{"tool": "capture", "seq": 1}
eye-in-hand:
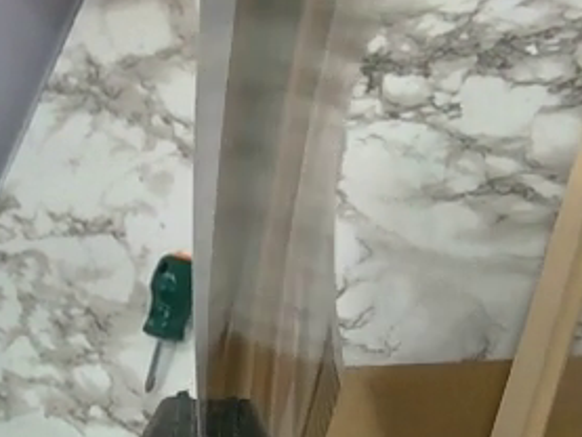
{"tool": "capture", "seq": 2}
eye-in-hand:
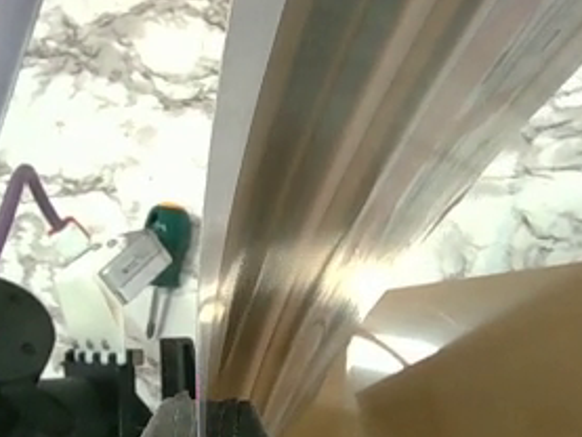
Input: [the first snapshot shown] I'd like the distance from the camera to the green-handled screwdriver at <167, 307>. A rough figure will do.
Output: 563 mm
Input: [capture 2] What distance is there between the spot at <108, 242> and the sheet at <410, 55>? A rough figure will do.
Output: 552 mm
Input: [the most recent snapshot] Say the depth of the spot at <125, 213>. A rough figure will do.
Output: 659 mm
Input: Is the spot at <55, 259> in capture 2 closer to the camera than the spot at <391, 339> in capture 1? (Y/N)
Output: N
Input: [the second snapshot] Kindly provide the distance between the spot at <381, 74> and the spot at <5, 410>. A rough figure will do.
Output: 296 mm
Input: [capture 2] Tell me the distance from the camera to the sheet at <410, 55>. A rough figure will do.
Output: 125 mm
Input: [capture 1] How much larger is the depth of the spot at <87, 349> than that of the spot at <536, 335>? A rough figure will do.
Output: 176 mm
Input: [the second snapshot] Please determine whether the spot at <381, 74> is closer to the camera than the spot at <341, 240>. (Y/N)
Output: Y
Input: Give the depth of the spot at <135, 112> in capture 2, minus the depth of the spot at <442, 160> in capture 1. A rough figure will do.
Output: 162 mm
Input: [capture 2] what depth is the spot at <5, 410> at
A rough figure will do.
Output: 360 mm
